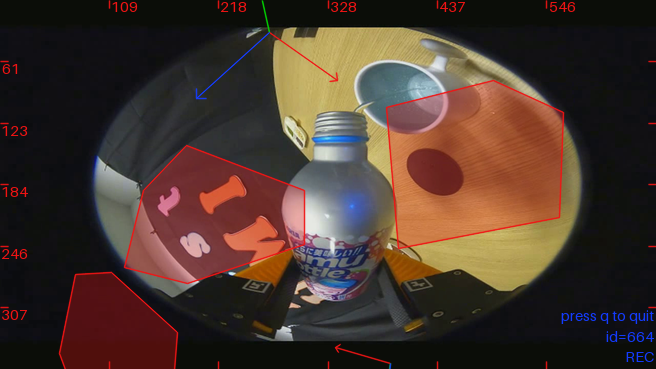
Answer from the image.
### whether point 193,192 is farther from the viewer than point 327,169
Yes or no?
yes

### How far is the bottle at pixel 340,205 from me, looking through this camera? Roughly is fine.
around 7 centimeters

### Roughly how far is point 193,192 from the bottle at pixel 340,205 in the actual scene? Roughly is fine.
around 74 centimeters

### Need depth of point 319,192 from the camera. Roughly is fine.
around 8 centimeters

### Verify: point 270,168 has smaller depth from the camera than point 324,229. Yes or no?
no

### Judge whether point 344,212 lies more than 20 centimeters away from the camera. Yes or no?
no

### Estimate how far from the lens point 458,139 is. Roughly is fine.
around 14 centimeters

